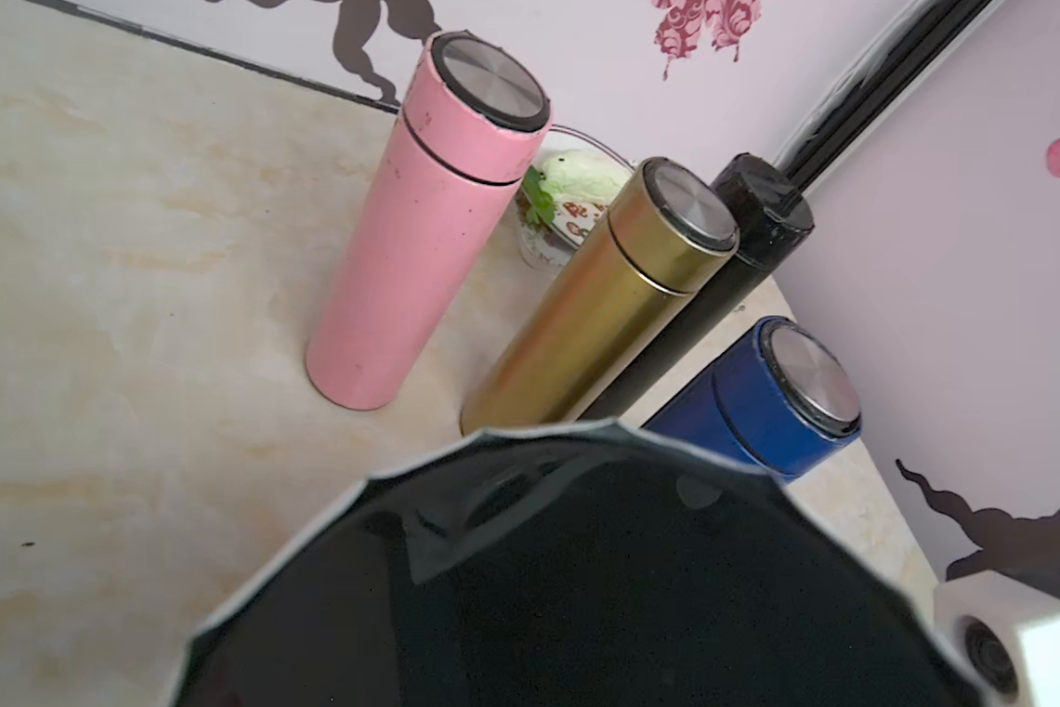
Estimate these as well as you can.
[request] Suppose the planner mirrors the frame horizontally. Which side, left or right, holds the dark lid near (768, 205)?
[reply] left
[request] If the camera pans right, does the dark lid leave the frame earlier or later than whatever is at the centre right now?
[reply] later
